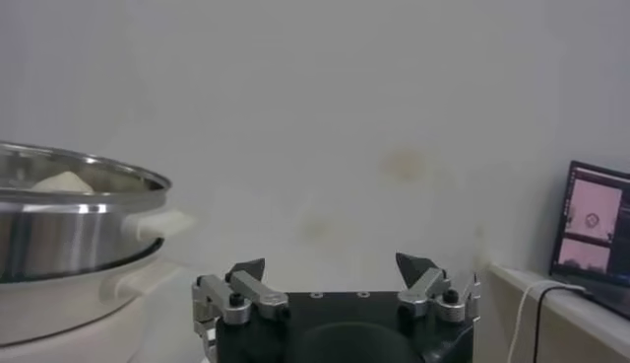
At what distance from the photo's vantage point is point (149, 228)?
32.0 cm

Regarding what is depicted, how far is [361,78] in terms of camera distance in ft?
2.348

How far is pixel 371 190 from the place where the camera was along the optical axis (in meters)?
0.733

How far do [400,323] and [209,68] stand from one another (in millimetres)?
694

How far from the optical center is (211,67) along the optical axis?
0.699 metres

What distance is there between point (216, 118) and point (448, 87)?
52.1 centimetres

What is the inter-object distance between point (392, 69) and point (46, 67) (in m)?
0.735

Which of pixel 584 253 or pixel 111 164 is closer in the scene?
pixel 111 164

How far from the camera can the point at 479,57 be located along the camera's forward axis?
723 millimetres

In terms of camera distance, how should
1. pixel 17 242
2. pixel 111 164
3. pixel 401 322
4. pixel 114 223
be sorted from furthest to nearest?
pixel 111 164, pixel 114 223, pixel 17 242, pixel 401 322

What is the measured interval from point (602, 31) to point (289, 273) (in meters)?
0.896

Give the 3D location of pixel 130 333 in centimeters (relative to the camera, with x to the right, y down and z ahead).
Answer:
(-21.2, 16.5, 36.4)

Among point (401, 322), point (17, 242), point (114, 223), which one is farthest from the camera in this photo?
point (114, 223)

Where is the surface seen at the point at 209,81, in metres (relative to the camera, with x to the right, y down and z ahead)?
(-0.234, -0.229, 0.700)

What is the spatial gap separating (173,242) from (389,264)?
490 millimetres

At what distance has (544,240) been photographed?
0.754 m

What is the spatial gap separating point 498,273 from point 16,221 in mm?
798

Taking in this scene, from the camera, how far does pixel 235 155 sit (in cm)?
71.4

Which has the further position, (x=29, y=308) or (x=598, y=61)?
(x=598, y=61)

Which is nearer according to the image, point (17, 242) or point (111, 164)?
point (17, 242)

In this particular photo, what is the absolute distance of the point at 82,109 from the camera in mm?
684

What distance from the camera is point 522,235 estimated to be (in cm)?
75.2

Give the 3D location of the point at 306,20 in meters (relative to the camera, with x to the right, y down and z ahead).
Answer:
(-0.023, -0.363, 0.704)
